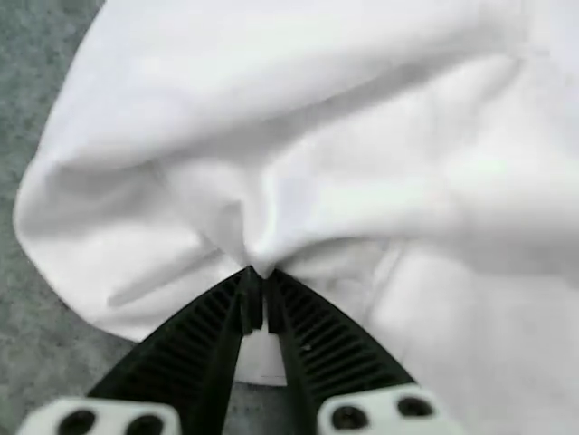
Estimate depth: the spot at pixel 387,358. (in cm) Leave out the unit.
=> 9.6
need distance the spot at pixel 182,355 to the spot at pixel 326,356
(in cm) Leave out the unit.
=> 3.4
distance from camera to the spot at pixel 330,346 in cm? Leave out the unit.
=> 10.0
